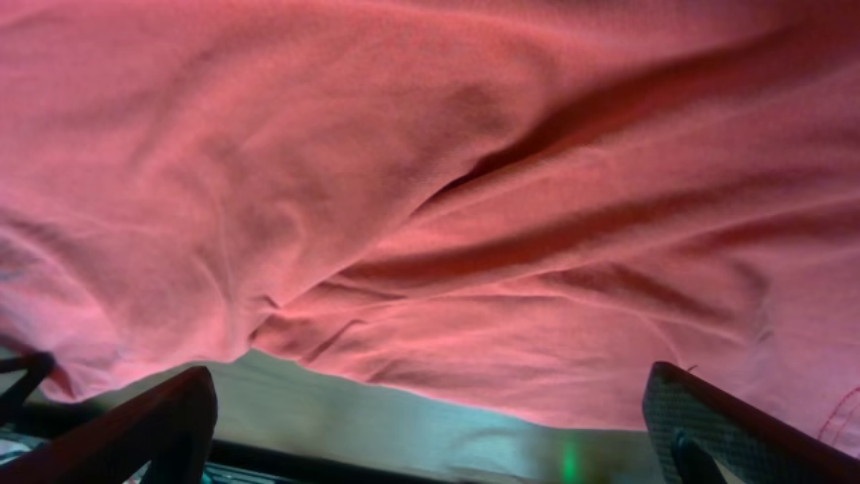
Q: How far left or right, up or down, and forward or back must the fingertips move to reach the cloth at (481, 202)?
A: Right: 2.3 centimetres / up: 0.8 centimetres / forward: 10.4 centimetres.
